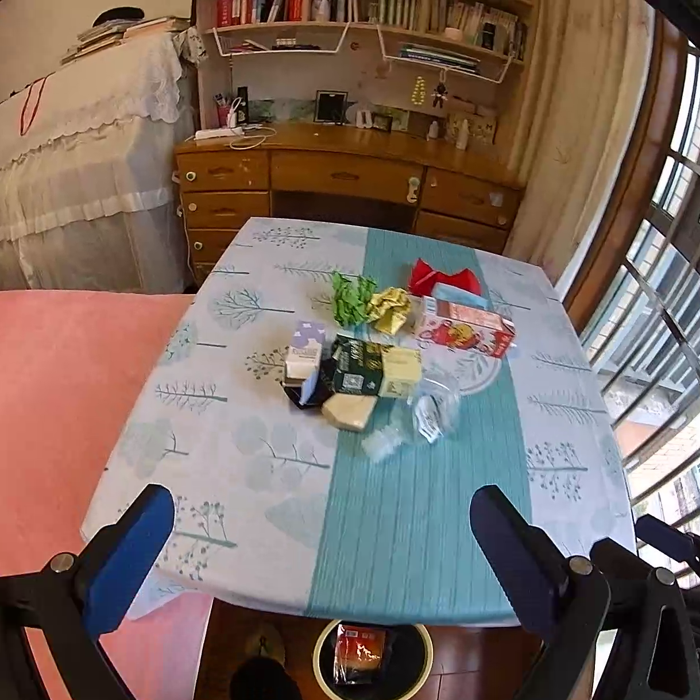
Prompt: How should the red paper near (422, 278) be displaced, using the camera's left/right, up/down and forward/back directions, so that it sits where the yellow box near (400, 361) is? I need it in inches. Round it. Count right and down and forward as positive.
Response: -3, 6, -6

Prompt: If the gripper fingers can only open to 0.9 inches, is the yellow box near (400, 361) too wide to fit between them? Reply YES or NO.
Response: YES

